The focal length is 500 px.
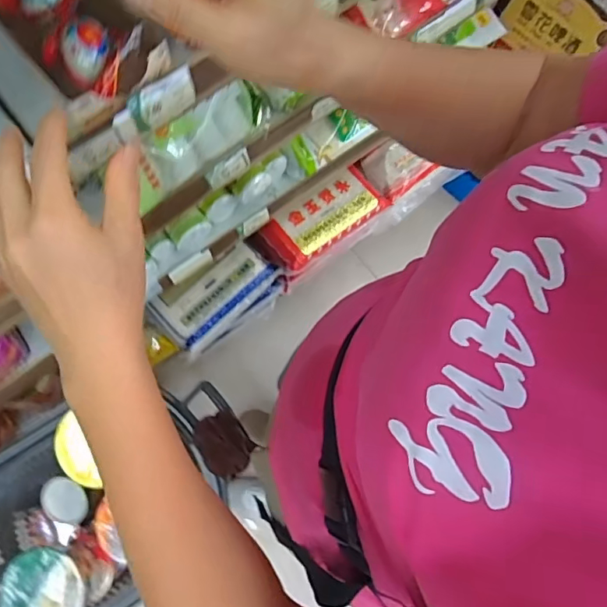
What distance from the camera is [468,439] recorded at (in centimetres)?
20.8

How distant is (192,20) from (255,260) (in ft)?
2.82

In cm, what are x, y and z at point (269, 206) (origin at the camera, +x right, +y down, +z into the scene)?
(-6.9, -18.4, 95.4)

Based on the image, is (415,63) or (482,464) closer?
(482,464)

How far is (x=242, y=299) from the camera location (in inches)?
42.52

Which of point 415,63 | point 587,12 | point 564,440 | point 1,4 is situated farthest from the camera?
point 587,12

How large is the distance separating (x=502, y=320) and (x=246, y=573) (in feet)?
0.65

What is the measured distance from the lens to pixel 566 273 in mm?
225

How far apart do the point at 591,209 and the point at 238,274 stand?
901 millimetres

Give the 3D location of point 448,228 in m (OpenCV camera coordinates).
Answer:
(0.086, -0.045, 0.315)

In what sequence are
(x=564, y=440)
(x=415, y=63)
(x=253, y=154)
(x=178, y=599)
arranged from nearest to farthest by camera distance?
(x=564, y=440) < (x=178, y=599) < (x=415, y=63) < (x=253, y=154)

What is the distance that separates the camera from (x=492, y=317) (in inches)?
9.24

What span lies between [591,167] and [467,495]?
0.16 m

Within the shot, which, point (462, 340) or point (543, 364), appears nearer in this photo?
point (543, 364)

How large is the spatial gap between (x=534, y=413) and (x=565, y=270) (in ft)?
0.22

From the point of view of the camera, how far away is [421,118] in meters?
0.36

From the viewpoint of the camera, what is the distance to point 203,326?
3.452 feet

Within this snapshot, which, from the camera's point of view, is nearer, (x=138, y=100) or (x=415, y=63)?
(x=415, y=63)

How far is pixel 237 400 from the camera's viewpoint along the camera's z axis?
1.41 m

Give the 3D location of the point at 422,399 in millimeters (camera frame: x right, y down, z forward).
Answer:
(52, 43, 229)

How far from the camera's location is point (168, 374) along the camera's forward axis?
135.9 centimetres

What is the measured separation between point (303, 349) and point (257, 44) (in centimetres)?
27.7

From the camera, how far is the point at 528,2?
1101 millimetres
